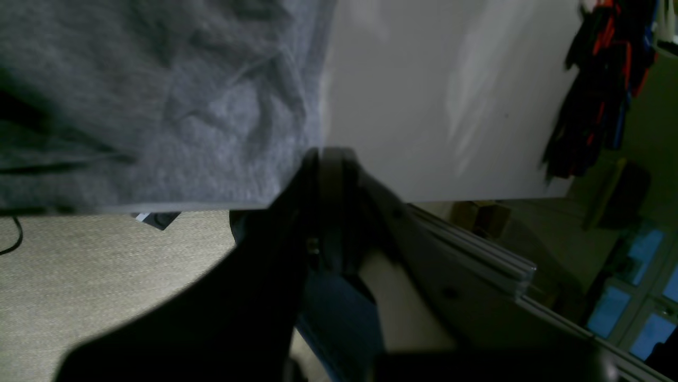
Report the depth value at the point at (417, 88). Tell me briefly.

Close to 10.2 inches.

Estimate the distance between the camera and the point at (630, 277). Tell me briefly.

Roughly 58.2 inches from the viewpoint.

How far is the point at (650, 133) from where the picture was taken? Tell me briefly.

55.5 inches.

Are the camera and the point at (18, 243) more than 10 inches apart?

yes

